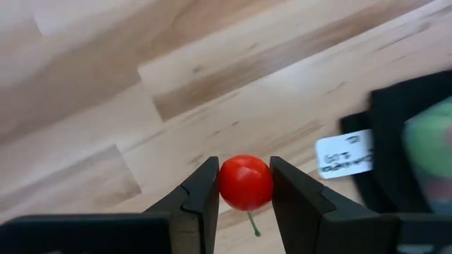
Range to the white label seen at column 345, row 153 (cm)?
18.9 cm
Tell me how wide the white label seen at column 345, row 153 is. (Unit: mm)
45 mm
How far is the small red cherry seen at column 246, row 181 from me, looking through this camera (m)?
0.094 m
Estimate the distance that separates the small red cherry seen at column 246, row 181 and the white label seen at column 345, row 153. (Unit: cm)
13.1 cm
